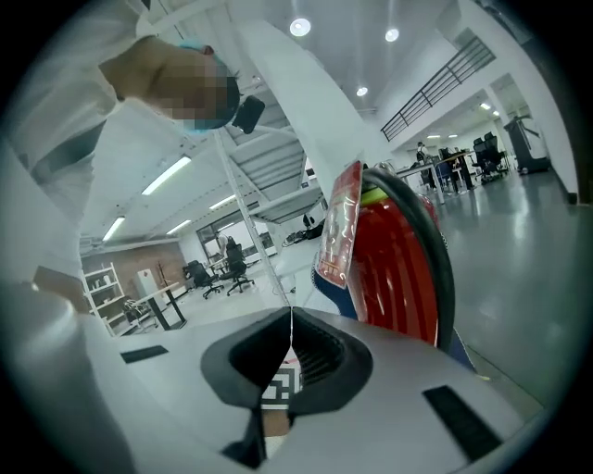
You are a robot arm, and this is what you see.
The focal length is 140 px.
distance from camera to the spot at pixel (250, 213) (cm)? 73.2 cm
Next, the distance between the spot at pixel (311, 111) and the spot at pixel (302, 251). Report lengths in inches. 38.7 in
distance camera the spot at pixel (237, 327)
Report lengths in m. 0.072 m
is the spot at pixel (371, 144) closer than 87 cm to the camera yes
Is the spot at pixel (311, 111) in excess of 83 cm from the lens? no
